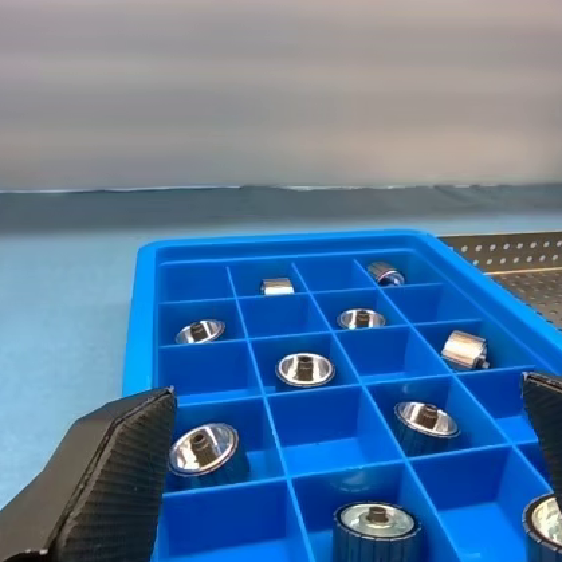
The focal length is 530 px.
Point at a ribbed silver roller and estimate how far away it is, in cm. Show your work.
Position in the image: (376, 535)
Edge pixels: (334, 546), (421, 546)
Apparent span = 421 - 334 = 87 px
Real span ≈ 3.3 cm
Depth = focal length · real span / apparent span = 530 · 3.3 / 87 = 20.1 cm
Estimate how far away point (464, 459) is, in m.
0.23
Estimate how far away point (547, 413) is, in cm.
9.5
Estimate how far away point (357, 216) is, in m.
0.64
